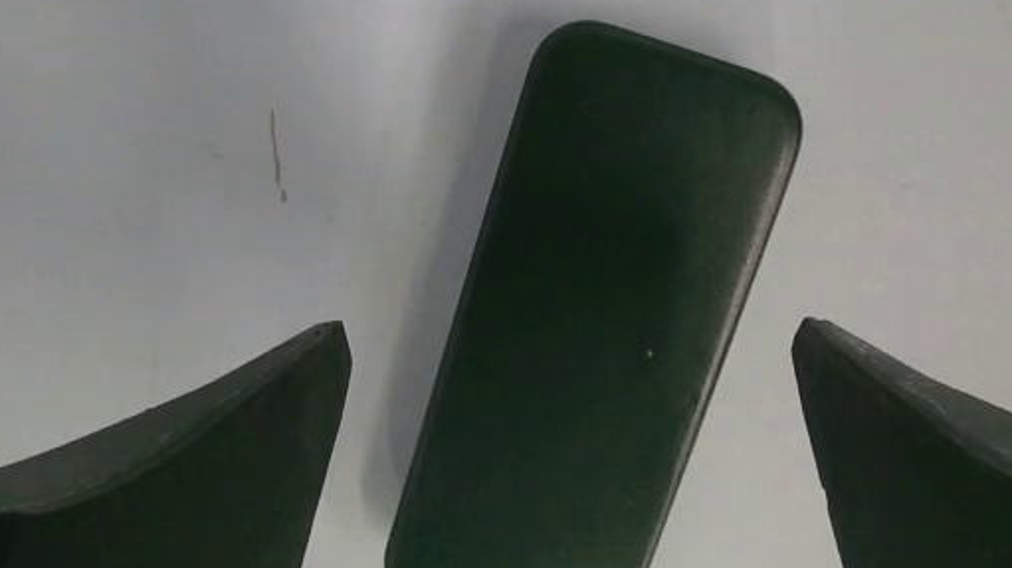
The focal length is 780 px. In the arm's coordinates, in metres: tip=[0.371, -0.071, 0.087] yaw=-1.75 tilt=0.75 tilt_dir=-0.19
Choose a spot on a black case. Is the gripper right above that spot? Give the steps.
Black case: at (648, 155)
Going straight down, the gripper lands at: (570, 277)
Gap right in the image ~ 0.019 m
Gap up in the image ~ 0.030 m
Image right, in the arm's axes = (cos(yaw), sin(yaw)) = (cos(-1.75), sin(-1.75)) = (-0.178, -0.984)
Image up, in the arm's axes = (-sin(yaw), cos(yaw)) = (0.984, -0.178)
Move = gap right * image right + gap up * image up = 0.019 * (-0.178, -0.984) + 0.030 * (0.984, -0.178) = (0.026, -0.024) m
Goal = tip + move = (0.371, -0.071) + (0.026, -0.024) = (0.397, -0.095) m
Distance to move = sqrt(0.026**2 + (-0.024)**2) = 0.035 m
Lined up (within 0.02 m)? 0.035 >= 0.02, so no
